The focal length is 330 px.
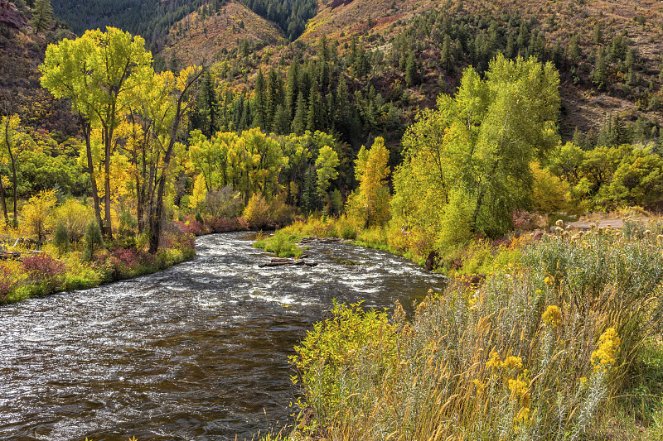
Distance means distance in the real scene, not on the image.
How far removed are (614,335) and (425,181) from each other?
20.7m

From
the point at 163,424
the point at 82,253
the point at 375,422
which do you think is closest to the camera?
the point at 375,422

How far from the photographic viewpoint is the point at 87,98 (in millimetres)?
18750

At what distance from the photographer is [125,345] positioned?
8531mm

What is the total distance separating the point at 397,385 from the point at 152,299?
41.7 ft

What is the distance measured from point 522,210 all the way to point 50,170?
5431 centimetres

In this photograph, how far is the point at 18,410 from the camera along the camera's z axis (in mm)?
5680

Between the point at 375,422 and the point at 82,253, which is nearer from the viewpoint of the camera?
the point at 375,422

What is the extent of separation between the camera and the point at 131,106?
2139 cm

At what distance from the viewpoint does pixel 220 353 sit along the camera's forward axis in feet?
26.4

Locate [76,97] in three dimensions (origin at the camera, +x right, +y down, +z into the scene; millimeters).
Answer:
(-14404, -6979, 18703)

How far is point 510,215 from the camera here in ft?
67.8

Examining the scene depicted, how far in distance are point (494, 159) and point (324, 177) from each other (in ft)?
150

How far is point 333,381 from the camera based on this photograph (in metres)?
5.44

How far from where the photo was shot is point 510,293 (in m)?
4.73

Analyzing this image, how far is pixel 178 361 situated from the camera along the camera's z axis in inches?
300

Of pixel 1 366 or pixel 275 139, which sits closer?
pixel 1 366

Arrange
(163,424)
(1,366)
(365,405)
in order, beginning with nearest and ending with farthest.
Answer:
1. (365,405)
2. (163,424)
3. (1,366)

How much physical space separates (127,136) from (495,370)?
27036mm

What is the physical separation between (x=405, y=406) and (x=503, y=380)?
0.89 meters

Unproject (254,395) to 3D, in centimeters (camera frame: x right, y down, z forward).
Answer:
(-143, 327, 616)

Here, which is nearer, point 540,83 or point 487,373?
point 487,373

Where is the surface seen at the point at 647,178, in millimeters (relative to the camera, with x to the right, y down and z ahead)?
(33411, -4467, 34969)
